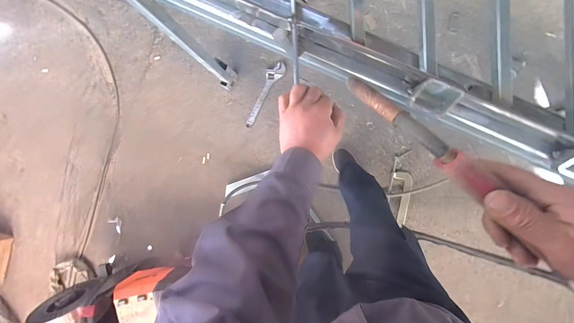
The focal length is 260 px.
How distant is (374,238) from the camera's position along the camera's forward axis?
62.8 centimetres

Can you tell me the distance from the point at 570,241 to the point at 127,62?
178.5cm

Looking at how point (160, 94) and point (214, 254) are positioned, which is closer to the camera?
point (214, 254)

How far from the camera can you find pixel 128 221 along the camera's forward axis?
1425mm

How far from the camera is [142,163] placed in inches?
55.80

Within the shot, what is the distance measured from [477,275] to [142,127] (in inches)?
73.77

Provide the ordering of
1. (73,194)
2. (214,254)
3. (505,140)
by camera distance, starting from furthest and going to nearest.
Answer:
(73,194) → (505,140) → (214,254)

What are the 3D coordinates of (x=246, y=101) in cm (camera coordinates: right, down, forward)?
(-20.9, -31.4, 137.0)

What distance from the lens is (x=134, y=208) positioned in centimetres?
142.9

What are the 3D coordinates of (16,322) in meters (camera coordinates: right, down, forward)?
(-1.583, 0.941, 1.529)

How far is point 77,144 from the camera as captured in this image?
146.3 cm

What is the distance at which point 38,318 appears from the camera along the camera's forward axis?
1.09m

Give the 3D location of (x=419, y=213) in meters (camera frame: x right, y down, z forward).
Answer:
(0.649, 0.254, 1.285)

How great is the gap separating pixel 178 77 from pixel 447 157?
1.41 m

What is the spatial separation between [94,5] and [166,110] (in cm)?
71.9

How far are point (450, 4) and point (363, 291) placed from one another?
1409mm

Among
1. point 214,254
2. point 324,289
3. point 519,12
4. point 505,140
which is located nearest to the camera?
point 214,254

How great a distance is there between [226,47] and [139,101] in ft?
1.76

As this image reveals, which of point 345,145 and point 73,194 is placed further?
point 73,194

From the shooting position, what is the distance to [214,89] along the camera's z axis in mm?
1361

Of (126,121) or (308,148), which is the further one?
(126,121)

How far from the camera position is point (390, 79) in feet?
1.55

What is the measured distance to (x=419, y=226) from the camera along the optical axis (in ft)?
4.23
